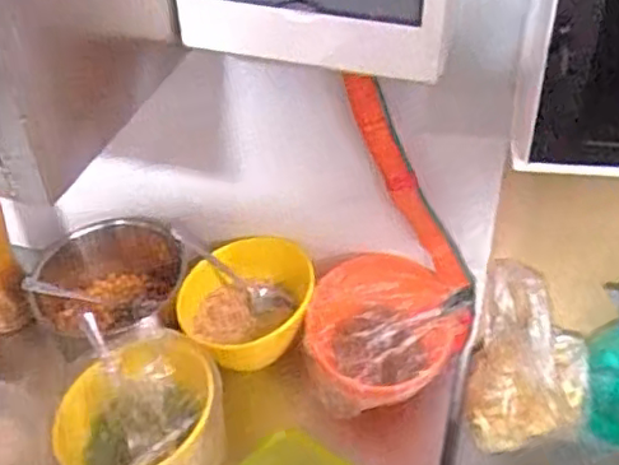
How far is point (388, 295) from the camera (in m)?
0.67
